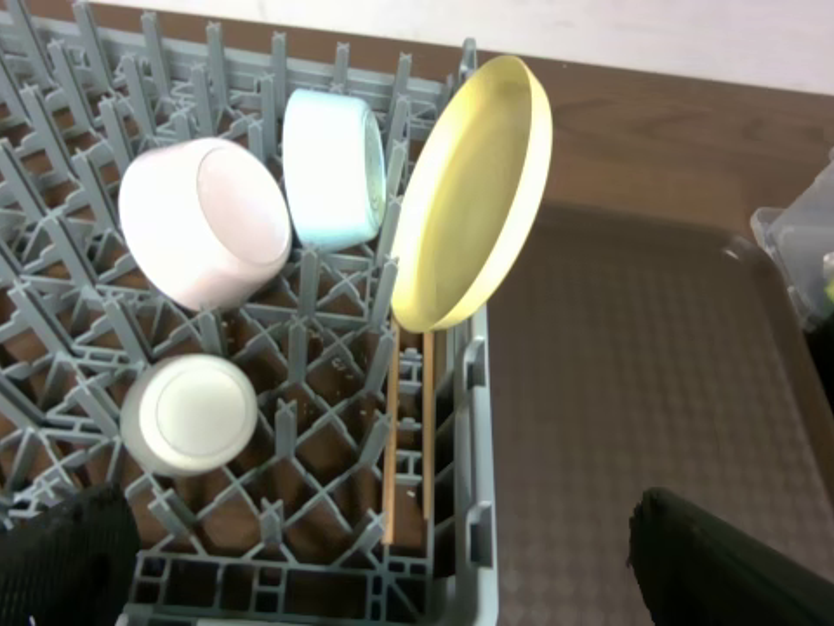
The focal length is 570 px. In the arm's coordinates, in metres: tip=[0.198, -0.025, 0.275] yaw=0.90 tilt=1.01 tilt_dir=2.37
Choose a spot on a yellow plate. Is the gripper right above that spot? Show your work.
Yellow plate: at (480, 173)
Spot straight below the gripper: (306, 616)
Error right in the picture ≈ 0.094 m
Error up in the picture ≈ 0.266 m
Picture right, in the arm's axes = (cos(yaw), sin(yaw)) = (cos(0.90), sin(0.90)) = (0.622, 0.783)
Picture up, in the arm's axes = (-sin(yaw), cos(yaw)) = (-0.783, 0.622)
Move = error right · picture right + error up · picture up = 0.094 · (0.622, 0.783) + 0.266 · (-0.783, 0.622) = (-0.150, 0.239) m
Target = tip + move = (0.198, -0.025) + (-0.150, 0.239) = (0.048, 0.214) m
Distance to move = √((-0.150)² + 0.239²) = 0.282 m
Lined up (within 0.02 m)? 0.282 ≥ 0.02, so no
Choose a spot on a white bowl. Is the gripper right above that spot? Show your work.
White bowl: at (202, 206)
Spot straight below the gripper: (306, 616)
Error right in the picture ≈ -0.082 m
Error up in the picture ≈ 0.208 m
Picture right, in the arm's axes = (cos(yaw), sin(yaw)) = (cos(0.90), sin(0.90)) = (0.622, 0.783)
Picture up, in the arm's axes = (-sin(yaw), cos(yaw)) = (-0.783, 0.622)
Move = error right · picture right + error up · picture up = -0.082 · (0.622, 0.783) + 0.208 · (-0.783, 0.622) = (-0.214, 0.065) m
Target = tip + move = (0.198, -0.025) + (-0.214, 0.065) = (-0.016, 0.040) m
Distance to move = √((-0.214)² + 0.065²) = 0.224 m
Lined up (within 0.02 m)? 0.224 ≥ 0.02, so no
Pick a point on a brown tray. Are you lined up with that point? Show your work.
Brown tray: at (659, 393)
Spot straight below the gripper: (306, 616)
Error right in the picture ≈ 0.265 m
Error up in the picture ≈ 0.160 m
Picture right, in the arm's axes = (cos(yaw), sin(yaw)) = (cos(0.90), sin(0.90)) = (0.622, 0.783)
Picture up, in the arm's axes = (-sin(yaw), cos(yaw)) = (-0.783, 0.622)
Move = error right · picture right + error up · picture up = 0.265 · (0.622, 0.783) + 0.160 · (-0.783, 0.622) = (0.040, 0.307) m
Target = tip + move = (0.198, -0.025) + (0.040, 0.307) = (0.238, 0.282) m
Distance to move = √(0.040² + 0.307²) = 0.310 m
Lined up (within 0.02 m)? 0.310 ≥ 0.02, so no
